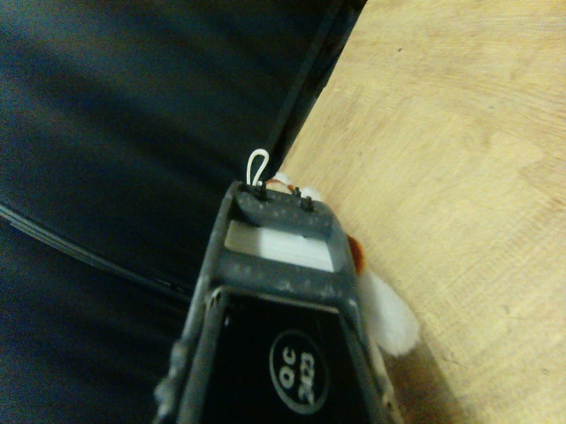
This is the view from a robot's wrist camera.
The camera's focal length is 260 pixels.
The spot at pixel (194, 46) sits 43.0 cm from the camera.
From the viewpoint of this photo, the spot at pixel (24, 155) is 44.2 cm away.
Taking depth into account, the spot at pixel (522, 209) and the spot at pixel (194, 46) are 44.2 cm apart.
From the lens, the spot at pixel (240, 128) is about 49.2 cm away.
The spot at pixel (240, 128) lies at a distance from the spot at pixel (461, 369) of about 42.7 cm.
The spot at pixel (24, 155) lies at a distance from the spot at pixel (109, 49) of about 21.3 cm.
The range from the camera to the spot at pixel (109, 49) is 41.1 cm.
